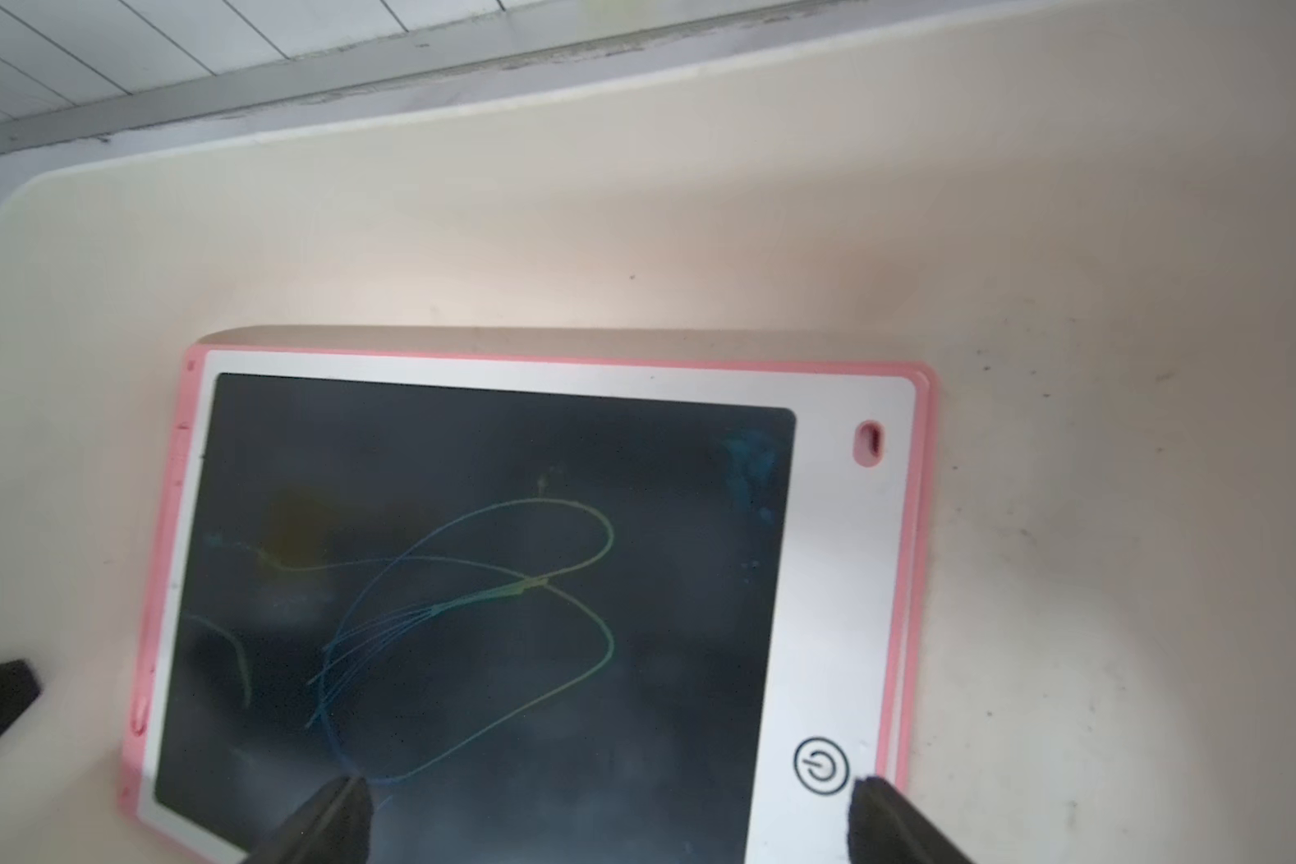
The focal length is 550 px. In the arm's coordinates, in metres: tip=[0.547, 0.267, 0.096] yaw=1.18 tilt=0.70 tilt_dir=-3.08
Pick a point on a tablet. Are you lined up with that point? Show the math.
Tablet: pixel (544, 593)
Where the gripper would land if lowered vertically: (683, 728)
Gap right in the image ≈ -0.042 m
Gap up in the image ≈ 0.033 m
Image right, in the arm's axes = (cos(yaw), sin(yaw)) = (cos(1.18), sin(1.18)) = (0.381, 0.925)
Image up, in the arm's axes = (-sin(yaw), cos(yaw)) = (-0.925, 0.381)
Move = gap right · image right + gap up · image up = -0.042 · (0.381, 0.925) + 0.033 · (-0.925, 0.381) = (-0.047, -0.026) m
Goal = tip + move = (0.547, 0.267) + (-0.047, -0.026) = (0.500, 0.241) m
Distance to move = √((-0.047)² + (-0.026)²) = 0.054 m
Lined up (within 0.02 m)? 0.054 ≥ 0.02, so no
